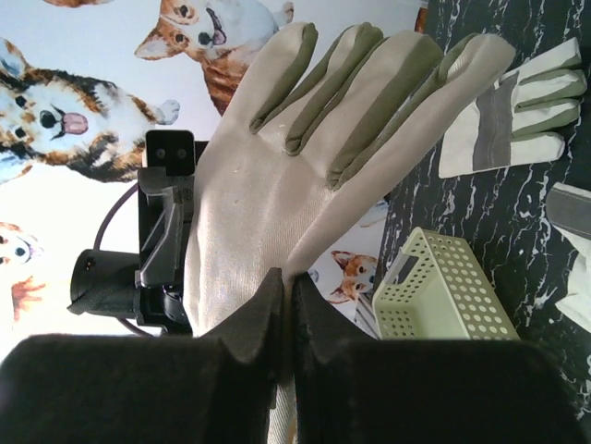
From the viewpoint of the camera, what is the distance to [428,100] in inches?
4.83

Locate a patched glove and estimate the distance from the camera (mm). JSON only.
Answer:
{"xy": [512, 119], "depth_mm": 483}

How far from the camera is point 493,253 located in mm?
506

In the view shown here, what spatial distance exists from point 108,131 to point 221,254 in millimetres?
730

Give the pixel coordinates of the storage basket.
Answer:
(444,287)

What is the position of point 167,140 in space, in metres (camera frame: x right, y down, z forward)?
(-0.115, -0.077, 0.322)

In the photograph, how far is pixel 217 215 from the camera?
17.5cm

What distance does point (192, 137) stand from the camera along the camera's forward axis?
33.0cm

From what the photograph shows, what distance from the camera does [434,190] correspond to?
670 mm

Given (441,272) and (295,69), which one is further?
(441,272)

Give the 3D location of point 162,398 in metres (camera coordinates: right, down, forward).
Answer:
(-0.011, 0.014, 0.030)

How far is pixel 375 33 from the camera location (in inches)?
6.29

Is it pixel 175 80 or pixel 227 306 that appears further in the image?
pixel 175 80

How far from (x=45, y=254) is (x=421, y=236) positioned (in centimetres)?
79.0

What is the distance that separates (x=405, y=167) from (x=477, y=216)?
481 mm

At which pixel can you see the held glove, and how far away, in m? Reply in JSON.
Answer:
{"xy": [277, 156], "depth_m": 0.166}

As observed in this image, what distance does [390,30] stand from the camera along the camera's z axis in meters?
0.823

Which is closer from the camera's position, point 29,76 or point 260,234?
point 260,234

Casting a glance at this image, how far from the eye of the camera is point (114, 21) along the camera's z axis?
71.7 cm

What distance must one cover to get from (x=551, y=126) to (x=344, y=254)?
0.574 meters
